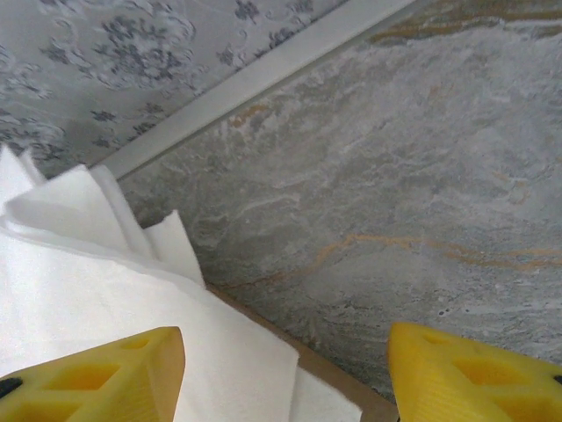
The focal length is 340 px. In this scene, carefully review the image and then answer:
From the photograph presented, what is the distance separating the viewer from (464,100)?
0.138 metres

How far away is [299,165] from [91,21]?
4.69 inches

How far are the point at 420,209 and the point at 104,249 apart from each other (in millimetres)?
125

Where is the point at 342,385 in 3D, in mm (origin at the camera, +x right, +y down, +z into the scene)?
(24, 70, 137)

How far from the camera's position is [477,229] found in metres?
0.131

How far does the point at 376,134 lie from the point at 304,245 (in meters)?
0.061

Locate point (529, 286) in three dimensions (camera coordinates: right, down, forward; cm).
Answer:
(8.9, 2.7, 12.1)

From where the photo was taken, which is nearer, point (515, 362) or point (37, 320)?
point (515, 362)

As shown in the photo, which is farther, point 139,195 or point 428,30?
point 139,195

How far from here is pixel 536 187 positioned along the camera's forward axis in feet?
0.406

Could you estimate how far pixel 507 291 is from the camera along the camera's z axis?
0.124 meters

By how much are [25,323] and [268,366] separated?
0.100 m

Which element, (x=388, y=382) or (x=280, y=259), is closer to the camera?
(x=388, y=382)

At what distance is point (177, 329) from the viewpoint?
0.090 m

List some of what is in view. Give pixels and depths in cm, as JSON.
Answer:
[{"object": "white napkins", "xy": [106, 291], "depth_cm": 12.5}]

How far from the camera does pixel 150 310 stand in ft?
0.401

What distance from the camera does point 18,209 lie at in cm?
14.1

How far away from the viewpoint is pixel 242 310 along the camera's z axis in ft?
0.563
